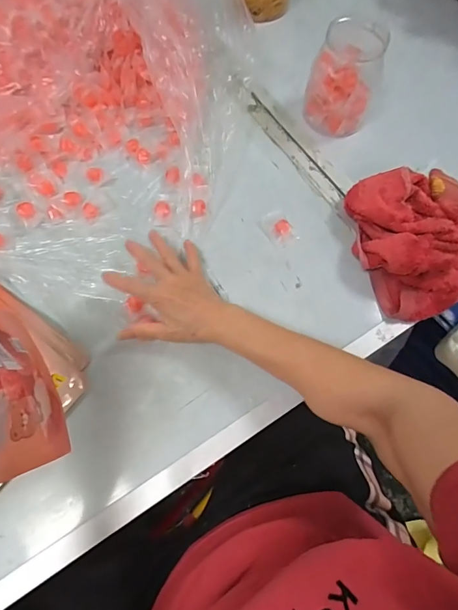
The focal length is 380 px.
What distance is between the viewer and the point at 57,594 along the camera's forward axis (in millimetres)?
457

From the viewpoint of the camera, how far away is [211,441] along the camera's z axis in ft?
1.397

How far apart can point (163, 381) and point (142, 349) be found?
1.83 inches

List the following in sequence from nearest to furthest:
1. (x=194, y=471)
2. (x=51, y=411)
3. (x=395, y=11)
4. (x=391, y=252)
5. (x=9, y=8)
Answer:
(x=51, y=411) < (x=194, y=471) < (x=391, y=252) < (x=9, y=8) < (x=395, y=11)

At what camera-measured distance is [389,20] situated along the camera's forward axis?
69.1 cm

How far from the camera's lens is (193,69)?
1.803ft

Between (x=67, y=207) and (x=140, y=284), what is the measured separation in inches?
7.01

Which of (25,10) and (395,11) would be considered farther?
(395,11)

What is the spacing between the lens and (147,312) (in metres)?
0.477

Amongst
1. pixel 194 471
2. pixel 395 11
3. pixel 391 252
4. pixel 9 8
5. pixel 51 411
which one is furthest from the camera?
pixel 395 11

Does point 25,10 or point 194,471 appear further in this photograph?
point 25,10

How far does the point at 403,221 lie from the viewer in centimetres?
46.4

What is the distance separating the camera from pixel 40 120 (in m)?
0.537

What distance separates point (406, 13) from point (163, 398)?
0.815 m

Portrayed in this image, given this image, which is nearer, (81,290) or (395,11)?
(81,290)

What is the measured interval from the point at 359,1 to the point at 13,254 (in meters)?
0.754

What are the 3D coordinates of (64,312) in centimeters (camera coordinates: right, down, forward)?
(-21.0, 0.9, 48.4)

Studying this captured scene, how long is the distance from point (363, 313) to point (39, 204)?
46.9 cm

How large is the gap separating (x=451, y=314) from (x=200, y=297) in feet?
1.858

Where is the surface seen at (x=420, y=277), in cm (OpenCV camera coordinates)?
(24.1, -3.4, 47.2)

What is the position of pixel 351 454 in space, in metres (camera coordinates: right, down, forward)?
(0.162, 0.198, 0.498)

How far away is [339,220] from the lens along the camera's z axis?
0.536 meters

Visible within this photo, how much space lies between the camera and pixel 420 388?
13.08 inches
